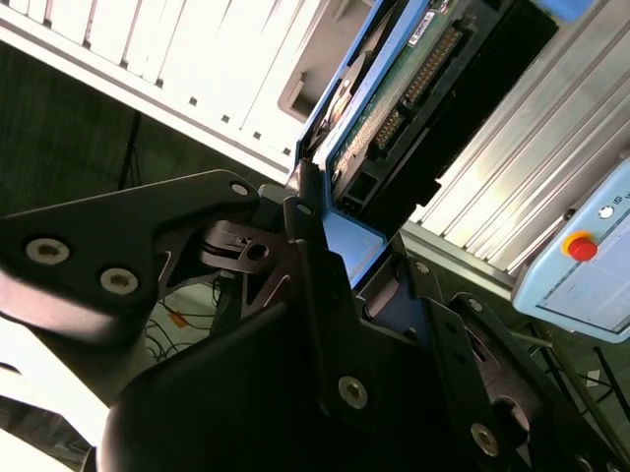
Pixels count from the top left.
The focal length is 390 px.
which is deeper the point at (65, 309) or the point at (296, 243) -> point at (296, 243)
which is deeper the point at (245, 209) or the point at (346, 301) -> point at (245, 209)
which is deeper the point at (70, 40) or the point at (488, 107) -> point at (70, 40)
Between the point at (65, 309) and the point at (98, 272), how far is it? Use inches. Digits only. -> 0.3
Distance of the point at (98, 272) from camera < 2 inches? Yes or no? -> No.
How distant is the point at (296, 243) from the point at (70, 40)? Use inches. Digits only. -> 17.5
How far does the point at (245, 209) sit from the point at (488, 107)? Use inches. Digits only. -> 3.0
